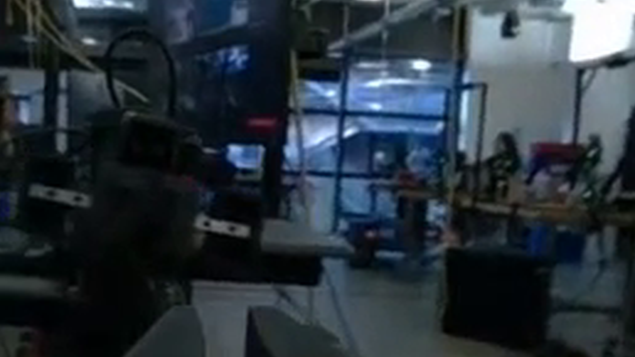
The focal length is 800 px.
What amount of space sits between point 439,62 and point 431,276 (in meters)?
1.40

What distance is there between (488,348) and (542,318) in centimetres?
33.2

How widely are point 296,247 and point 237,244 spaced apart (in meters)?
0.61

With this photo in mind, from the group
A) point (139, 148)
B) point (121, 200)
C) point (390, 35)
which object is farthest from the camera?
point (390, 35)

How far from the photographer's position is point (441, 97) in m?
5.51

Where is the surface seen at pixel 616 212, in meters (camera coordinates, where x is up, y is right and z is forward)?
(-0.184, 1.491, 4.490)

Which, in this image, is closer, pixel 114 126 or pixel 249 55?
pixel 114 126

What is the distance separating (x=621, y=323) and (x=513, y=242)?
0.87 meters

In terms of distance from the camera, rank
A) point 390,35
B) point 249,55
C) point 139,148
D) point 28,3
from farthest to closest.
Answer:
point 390,35
point 28,3
point 249,55
point 139,148

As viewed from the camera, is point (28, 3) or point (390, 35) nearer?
point (28, 3)

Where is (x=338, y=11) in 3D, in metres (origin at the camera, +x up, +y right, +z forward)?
(1.099, 0.108, 5.451)

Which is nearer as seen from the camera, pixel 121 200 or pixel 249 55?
pixel 121 200

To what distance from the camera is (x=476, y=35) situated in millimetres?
5618

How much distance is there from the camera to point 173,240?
1.845 feet

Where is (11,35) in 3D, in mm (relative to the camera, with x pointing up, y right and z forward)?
(907, -1928, 4816)

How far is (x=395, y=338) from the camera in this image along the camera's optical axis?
4.70 m

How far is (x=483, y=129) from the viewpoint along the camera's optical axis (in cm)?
549.9

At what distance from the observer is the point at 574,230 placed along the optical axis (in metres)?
4.91

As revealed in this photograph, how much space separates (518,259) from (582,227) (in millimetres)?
431

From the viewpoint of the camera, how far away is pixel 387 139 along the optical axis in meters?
5.44

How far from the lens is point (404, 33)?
554.9cm

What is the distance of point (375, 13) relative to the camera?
5.52 m

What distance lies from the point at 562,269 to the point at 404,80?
151.0cm
